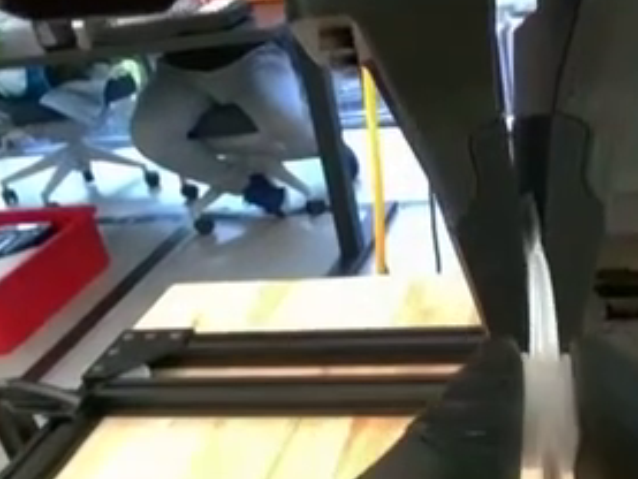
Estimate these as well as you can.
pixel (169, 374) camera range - 575 mm
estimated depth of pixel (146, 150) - 2471 mm
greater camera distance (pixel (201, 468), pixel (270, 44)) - pixel (270, 44)
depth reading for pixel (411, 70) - 114 mm
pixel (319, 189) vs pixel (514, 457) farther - pixel (319, 189)
